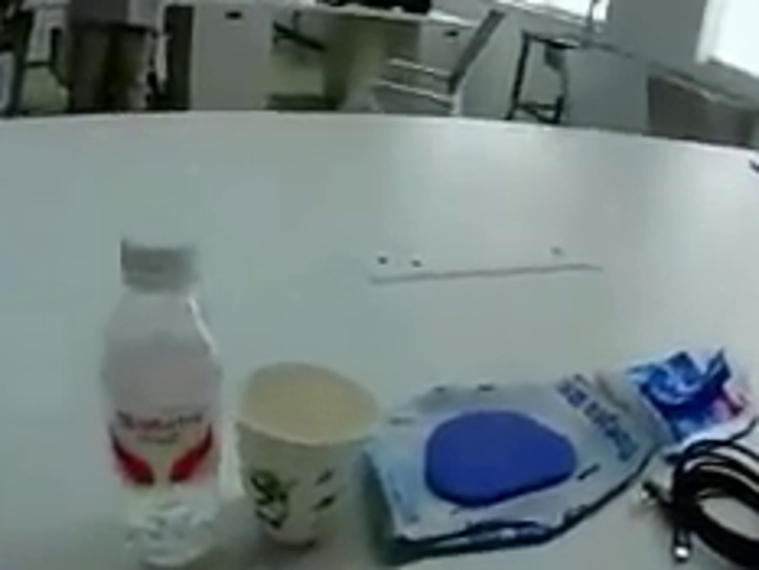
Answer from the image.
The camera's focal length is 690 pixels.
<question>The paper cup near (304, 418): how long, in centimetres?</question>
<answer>close to 9.2 centimetres</answer>
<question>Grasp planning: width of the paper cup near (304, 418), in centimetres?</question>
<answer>My estimate is 5.9 centimetres.</answer>
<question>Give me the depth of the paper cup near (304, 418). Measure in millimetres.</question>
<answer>It's about 349 millimetres away.</answer>
